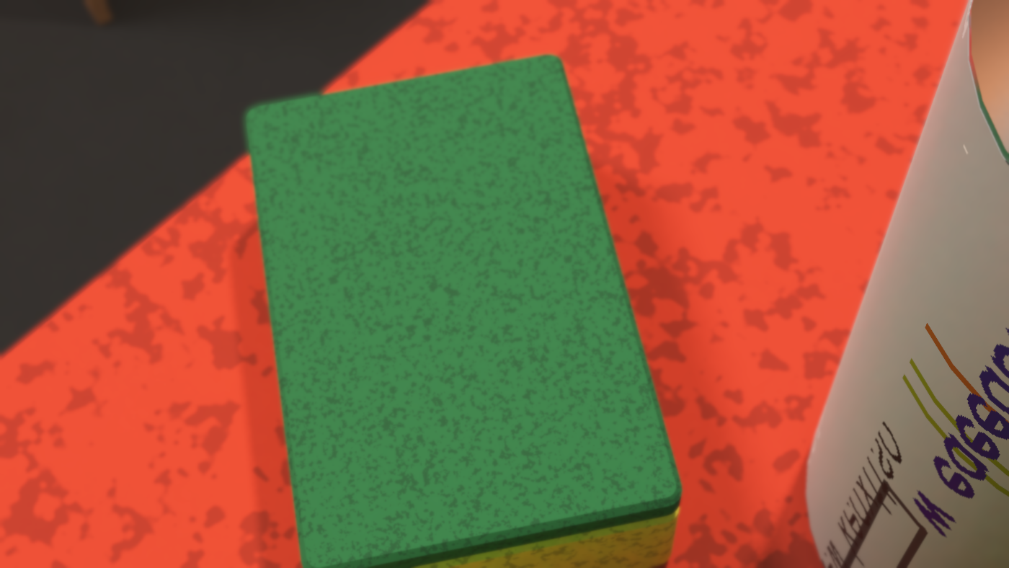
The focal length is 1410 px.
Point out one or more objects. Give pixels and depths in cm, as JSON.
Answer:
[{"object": "sponge", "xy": [456, 329], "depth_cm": 22.6}]

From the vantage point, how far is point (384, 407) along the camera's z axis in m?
0.22

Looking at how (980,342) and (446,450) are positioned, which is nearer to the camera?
(980,342)

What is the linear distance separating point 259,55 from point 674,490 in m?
1.18

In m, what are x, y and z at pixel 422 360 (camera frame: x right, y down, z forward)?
(-0.013, 0.012, 0.223)

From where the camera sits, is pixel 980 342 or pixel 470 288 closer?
pixel 980 342

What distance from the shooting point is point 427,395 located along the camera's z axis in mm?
220

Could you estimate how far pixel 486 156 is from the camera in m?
0.24

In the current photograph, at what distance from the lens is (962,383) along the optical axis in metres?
0.16

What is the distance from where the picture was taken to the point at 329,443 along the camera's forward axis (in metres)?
0.22

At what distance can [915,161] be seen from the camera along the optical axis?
163 millimetres

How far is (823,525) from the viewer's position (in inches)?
8.79

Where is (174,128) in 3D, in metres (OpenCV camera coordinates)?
(-0.303, -0.143, 1.297)

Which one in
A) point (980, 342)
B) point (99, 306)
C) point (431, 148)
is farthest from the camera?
point (99, 306)

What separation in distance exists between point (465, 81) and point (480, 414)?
0.07 metres

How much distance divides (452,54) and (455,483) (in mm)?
112

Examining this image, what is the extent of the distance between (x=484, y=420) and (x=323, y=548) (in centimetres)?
3.1

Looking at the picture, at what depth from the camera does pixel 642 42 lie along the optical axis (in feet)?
0.96
